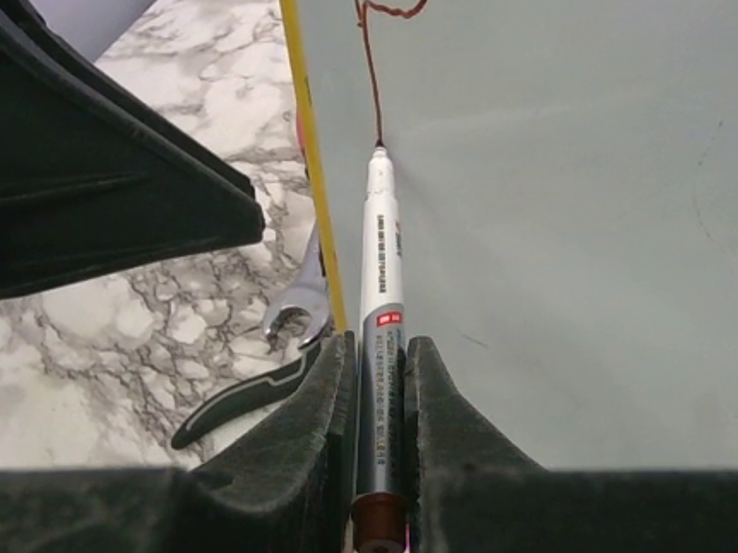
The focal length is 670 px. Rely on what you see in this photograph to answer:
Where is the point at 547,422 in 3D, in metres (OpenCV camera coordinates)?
(0.064, 0.053, 0.239)

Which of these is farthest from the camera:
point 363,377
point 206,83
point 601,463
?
point 206,83

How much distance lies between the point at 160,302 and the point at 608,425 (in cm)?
32.6

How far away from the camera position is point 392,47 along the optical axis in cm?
18.6

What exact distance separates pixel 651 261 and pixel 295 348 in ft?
0.869

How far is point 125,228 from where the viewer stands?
187 millimetres

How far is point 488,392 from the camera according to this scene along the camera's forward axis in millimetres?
252

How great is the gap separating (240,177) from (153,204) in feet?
0.121

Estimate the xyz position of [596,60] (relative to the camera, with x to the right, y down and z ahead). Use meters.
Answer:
(0.052, -0.049, 0.149)

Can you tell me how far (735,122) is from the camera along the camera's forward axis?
5.38 inches

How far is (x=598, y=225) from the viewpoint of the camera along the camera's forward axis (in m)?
0.175

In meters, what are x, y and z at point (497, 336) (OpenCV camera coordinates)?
(0.044, 0.021, 0.230)

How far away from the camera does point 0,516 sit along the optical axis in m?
0.035

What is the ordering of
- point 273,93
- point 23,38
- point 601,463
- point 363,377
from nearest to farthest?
point 363,377 → point 23,38 → point 601,463 → point 273,93

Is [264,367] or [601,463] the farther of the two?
[264,367]

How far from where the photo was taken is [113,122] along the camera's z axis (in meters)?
0.175

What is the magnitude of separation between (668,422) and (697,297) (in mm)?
51

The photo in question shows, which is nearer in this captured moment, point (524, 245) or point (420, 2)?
point (420, 2)

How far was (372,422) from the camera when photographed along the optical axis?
120mm

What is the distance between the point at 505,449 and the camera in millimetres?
86

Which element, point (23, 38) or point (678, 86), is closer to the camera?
point (678, 86)

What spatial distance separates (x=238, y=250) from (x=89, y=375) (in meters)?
0.123
